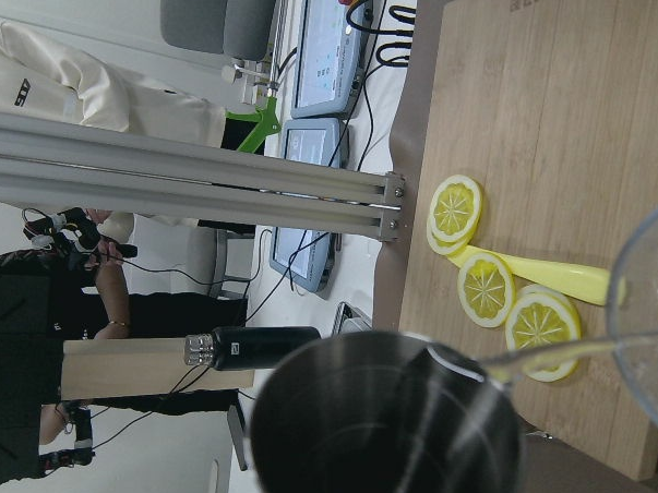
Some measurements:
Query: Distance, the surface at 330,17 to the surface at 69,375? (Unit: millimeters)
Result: Roughly 833 mm.
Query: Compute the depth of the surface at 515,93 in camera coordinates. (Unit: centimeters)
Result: Roughly 38.6 cm.
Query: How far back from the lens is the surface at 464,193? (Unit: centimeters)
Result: Roughly 41.7 cm.
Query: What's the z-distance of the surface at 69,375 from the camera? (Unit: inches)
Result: Roughly 38.9 in.
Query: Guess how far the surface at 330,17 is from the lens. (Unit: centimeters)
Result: Roughly 87.7 cm.
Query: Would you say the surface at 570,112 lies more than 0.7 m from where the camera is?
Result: No.
